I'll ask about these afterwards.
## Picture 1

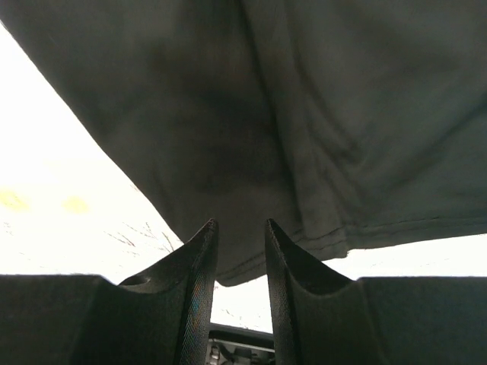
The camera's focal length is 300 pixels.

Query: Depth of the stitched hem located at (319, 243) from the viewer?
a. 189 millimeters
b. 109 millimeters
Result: a
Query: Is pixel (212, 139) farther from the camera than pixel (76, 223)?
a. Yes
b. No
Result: b
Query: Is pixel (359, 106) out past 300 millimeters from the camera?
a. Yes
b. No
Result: b
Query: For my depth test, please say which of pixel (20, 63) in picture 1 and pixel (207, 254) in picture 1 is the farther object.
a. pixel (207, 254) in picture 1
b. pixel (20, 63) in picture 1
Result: b
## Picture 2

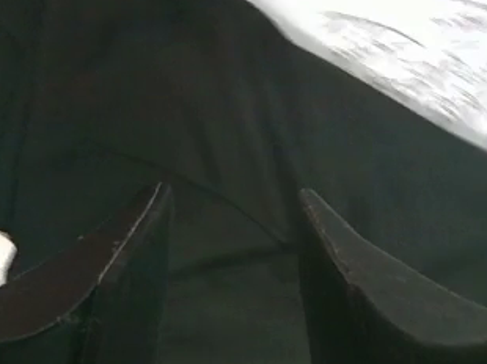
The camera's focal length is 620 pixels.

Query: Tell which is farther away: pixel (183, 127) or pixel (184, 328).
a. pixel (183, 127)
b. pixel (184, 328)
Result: b
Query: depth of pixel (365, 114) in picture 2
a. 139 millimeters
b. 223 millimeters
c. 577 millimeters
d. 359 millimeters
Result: b
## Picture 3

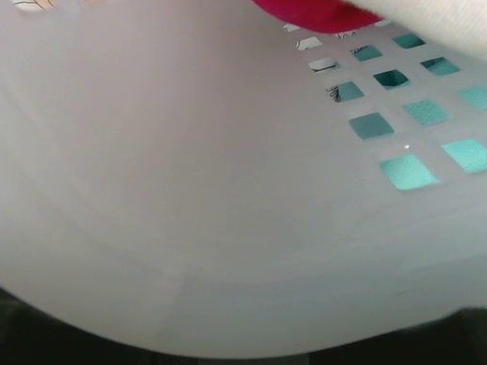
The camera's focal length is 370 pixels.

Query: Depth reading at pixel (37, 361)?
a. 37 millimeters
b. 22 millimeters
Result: a
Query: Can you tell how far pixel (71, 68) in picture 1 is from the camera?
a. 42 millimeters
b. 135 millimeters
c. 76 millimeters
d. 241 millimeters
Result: b
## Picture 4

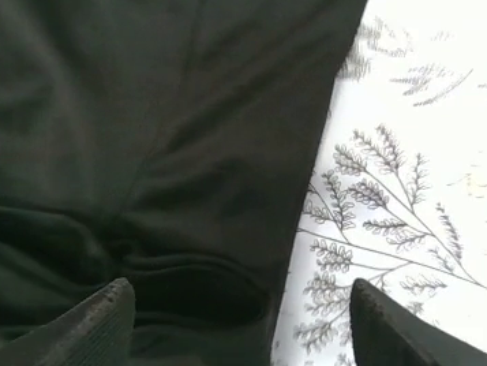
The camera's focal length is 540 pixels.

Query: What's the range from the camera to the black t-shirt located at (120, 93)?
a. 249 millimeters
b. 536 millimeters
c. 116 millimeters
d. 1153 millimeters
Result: a
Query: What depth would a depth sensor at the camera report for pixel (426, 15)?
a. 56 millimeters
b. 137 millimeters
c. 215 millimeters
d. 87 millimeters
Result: c
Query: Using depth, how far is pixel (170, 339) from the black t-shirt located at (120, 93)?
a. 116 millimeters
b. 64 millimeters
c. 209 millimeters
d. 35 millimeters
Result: a
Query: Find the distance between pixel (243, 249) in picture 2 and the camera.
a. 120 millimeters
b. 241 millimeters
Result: b
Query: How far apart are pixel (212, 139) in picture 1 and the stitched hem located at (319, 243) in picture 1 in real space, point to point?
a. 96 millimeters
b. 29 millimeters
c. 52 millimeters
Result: a
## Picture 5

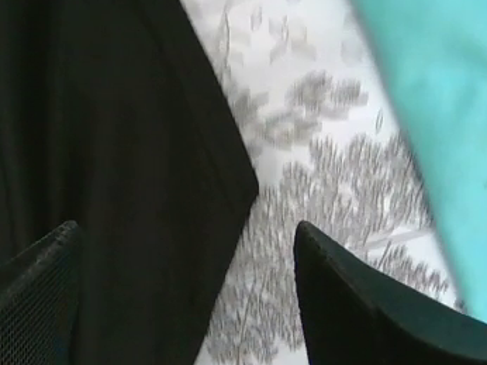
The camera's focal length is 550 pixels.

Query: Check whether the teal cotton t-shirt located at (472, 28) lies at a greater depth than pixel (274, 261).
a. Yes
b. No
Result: b
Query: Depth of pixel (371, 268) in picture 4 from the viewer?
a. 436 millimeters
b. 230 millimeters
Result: b
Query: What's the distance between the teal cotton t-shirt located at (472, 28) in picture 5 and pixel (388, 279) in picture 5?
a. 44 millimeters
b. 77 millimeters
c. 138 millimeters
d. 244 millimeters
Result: c
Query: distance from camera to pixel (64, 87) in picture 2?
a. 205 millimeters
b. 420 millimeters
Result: a
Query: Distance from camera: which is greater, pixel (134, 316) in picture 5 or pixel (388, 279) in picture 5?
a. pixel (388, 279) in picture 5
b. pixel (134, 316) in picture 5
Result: b
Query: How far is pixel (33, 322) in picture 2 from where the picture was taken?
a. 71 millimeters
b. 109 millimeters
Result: a
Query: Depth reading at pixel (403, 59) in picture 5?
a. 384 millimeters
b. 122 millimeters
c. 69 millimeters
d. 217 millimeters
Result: d
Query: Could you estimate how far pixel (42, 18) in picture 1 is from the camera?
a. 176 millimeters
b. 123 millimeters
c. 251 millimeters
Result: b
